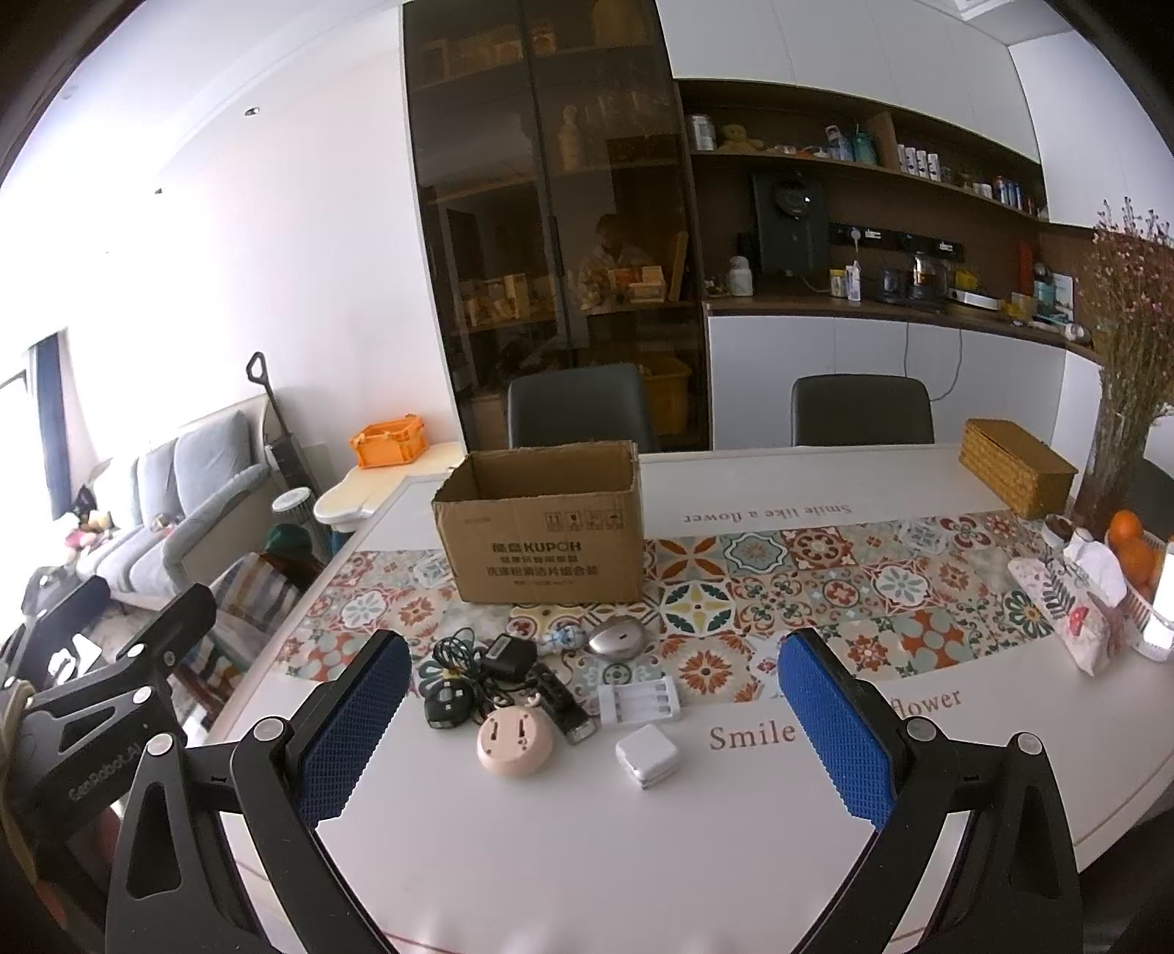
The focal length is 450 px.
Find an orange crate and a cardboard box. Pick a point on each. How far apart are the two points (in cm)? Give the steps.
Orange crate: at (389, 442), depth ≈ 169.4 cm
Cardboard box: at (536, 525), depth ≈ 49.1 cm
Difference in the image plane ≈ 81.6 cm
Depth difference = 169.4 − 49.1 = 120.3 cm
Total distance = √(difference in the image plane² + depth difference²) = √(81.6² + 120.3²) = 145.4 cm
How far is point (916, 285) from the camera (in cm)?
116.0
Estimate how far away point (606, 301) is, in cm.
134.7
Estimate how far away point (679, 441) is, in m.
1.542
